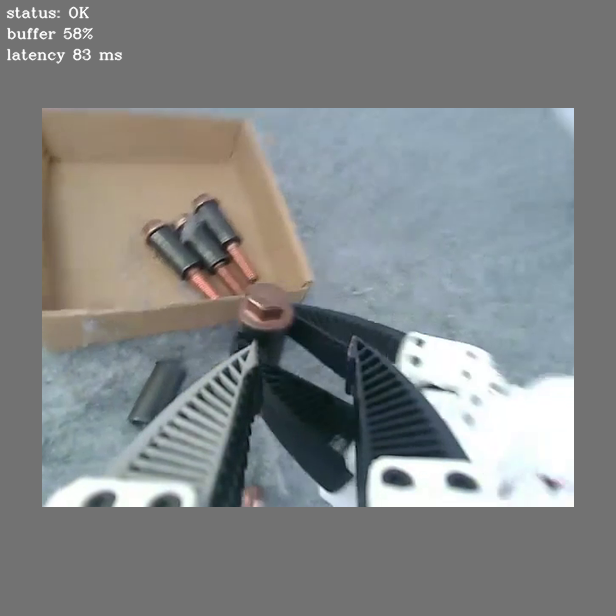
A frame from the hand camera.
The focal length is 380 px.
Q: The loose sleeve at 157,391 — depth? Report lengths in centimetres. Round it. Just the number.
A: 20
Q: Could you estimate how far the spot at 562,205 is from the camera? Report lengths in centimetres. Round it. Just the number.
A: 42
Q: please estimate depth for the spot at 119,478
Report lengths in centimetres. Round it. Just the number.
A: 8
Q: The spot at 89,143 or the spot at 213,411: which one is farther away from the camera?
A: spot at 89,143
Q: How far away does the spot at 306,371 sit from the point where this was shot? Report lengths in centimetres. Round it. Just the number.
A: 24
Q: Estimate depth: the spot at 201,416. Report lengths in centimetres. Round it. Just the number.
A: 10
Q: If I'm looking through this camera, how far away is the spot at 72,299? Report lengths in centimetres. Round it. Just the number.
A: 22
